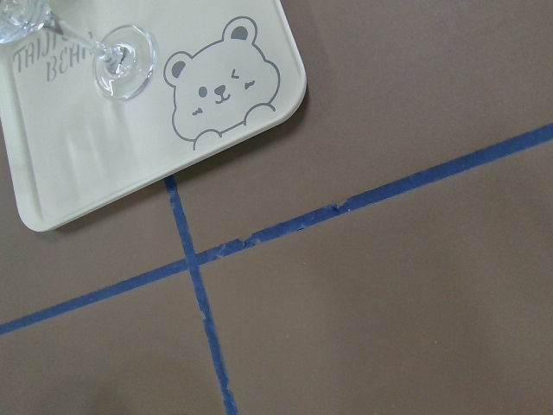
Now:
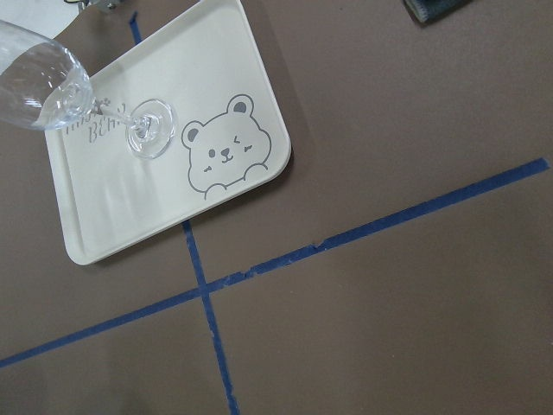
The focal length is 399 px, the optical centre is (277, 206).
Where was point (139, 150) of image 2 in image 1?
[109, 90]
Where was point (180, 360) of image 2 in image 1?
[162, 346]
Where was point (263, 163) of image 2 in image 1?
[270, 103]
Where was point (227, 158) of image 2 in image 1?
[223, 98]
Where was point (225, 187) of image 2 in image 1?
[220, 134]
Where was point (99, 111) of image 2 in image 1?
[58, 29]
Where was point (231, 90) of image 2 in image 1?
[227, 12]
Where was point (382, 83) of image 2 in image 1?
out of view
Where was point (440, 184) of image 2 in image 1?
[501, 127]
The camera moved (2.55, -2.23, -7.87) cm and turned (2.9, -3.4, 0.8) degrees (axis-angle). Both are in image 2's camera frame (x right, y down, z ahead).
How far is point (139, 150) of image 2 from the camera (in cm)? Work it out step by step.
Same point in image 1: (109, 90)
Lens distortion: small
With the camera's turn undone = (109, 90) rotated by (-2.9, 3.4, -0.8) degrees = (137, 116)
Disparity in y = 116 - 150 = -34 px
Pixels from centre = 116 - 206 = -90 px
Depth = (focal length * move down - pixels from centre * move ahead) / disparity = (399 * (-2.23) - (-90) * (-7.87)) / (-34) = (-889.77 - 708.3) / (-34) = -1598.07 / (-34) = 47.0 cm
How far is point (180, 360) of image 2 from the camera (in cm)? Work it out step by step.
Same point in image 1: (162, 346)
Lens distortion: small
With the camera's turn undone = (162, 346) rotated by (-2.9, 3.4, -0.8) degrees = (187, 368)
Disparity in y = 368 - 360 = 8 px, too small to triangulate
Estimated depth ≈ 41.6 cm
